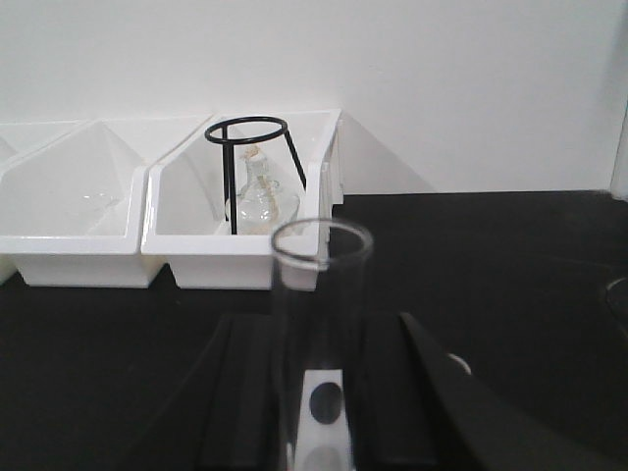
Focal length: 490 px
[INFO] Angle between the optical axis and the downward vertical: 61°
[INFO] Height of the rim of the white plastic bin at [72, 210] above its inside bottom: 9.8 cm
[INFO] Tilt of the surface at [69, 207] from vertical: 10°
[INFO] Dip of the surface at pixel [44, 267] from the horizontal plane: 79°
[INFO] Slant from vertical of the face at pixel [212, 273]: 10°
